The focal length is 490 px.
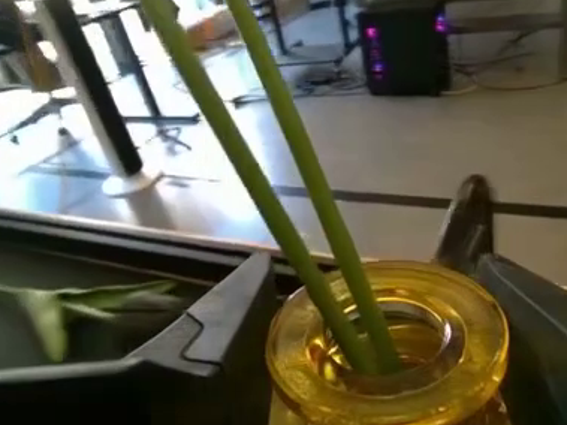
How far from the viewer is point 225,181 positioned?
2391mm

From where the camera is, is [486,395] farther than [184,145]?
No

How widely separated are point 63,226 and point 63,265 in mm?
43

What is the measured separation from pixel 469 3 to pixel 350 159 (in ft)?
4.279

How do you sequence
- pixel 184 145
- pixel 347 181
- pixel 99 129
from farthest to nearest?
pixel 184 145 > pixel 99 129 > pixel 347 181

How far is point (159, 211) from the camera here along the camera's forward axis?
230.6 centimetres

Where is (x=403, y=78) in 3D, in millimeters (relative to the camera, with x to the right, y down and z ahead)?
(696, -777, 2725)

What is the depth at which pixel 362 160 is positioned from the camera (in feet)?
7.380

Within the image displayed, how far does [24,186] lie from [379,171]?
204.0cm

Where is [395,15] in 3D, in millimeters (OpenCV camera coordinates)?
(607, -1064, 2527)

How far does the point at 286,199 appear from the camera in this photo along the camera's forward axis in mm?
2113

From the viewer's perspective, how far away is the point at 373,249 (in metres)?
1.695

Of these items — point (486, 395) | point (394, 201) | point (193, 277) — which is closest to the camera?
point (486, 395)

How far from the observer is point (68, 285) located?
0.366 meters

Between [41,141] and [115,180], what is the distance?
3.718 feet

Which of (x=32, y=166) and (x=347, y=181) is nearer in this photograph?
(x=347, y=181)

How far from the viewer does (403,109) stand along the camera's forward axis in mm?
2611

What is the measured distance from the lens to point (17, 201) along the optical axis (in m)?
2.791

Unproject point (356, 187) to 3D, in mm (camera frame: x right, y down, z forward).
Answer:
(318, -106, 2060)

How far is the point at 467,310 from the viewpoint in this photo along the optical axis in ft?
0.272

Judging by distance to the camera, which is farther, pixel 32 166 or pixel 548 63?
pixel 32 166

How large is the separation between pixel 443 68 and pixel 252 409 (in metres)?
2.848

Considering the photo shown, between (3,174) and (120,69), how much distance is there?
0.949m
